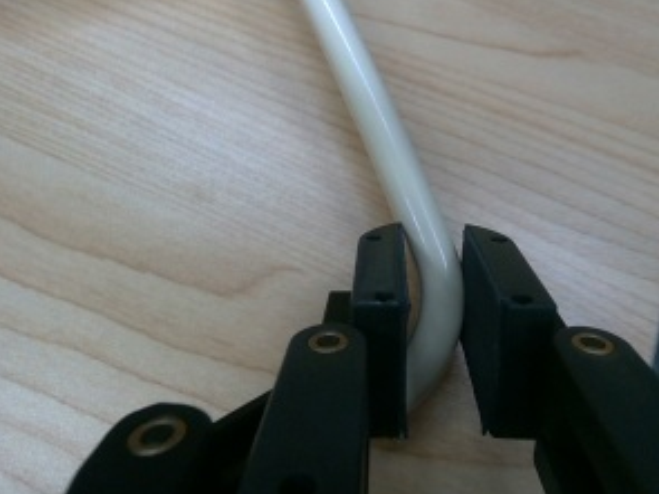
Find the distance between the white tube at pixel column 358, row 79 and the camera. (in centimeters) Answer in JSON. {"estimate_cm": 10.3}
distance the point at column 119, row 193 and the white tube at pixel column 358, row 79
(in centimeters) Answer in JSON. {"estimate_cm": 6.7}
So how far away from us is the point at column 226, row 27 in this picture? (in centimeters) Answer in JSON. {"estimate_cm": 14.4}
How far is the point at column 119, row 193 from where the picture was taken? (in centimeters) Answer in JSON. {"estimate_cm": 12.8}
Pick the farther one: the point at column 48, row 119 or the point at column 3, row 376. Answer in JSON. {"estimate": "point at column 48, row 119"}
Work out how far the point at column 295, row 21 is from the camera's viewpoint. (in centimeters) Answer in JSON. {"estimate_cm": 14.4}
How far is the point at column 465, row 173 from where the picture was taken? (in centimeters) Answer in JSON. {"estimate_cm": 12.8}
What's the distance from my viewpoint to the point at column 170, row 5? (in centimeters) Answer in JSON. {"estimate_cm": 14.6}
